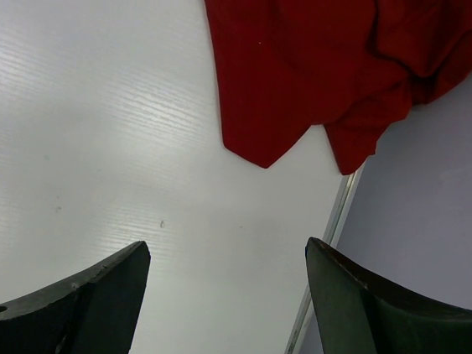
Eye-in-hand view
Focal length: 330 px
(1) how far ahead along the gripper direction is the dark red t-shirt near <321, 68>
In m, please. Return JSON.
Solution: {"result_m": 0.208}
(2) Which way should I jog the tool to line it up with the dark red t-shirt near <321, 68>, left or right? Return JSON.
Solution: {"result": "right"}
